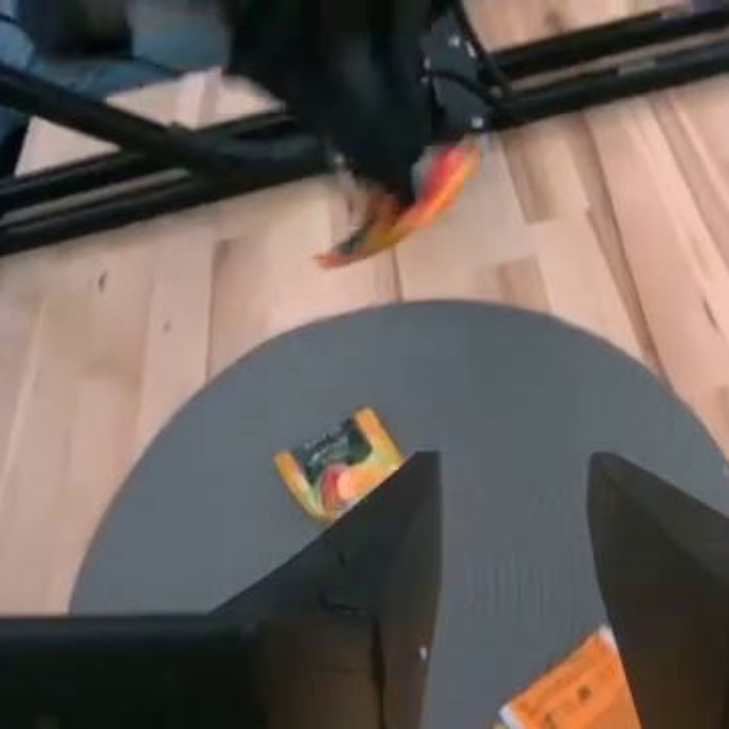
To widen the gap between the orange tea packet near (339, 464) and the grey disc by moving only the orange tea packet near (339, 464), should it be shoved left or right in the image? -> left
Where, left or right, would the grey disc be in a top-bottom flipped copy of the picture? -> right
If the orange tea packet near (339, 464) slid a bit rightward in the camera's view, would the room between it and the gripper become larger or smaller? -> smaller
